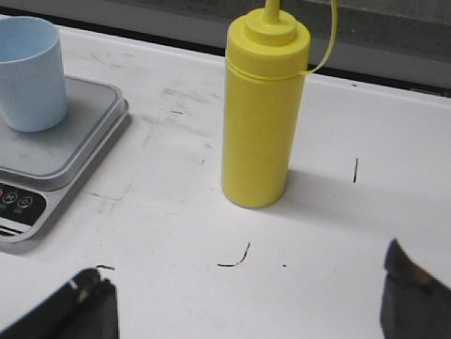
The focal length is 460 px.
Getting the fingertips onto the bottle requires moving 1.7 cm right, 3.9 cm up and 23.7 cm forward.
The cup lies ahead of the gripper tips, along the gripper axis, by 28.3 cm.
For a straight-on approach to the cup, shift the end effector 18.5 cm left and 0.8 cm up.
The scale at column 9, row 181 lies to the gripper's left.
Seen from the camera, the scale lies at a depth of 41.0 cm.
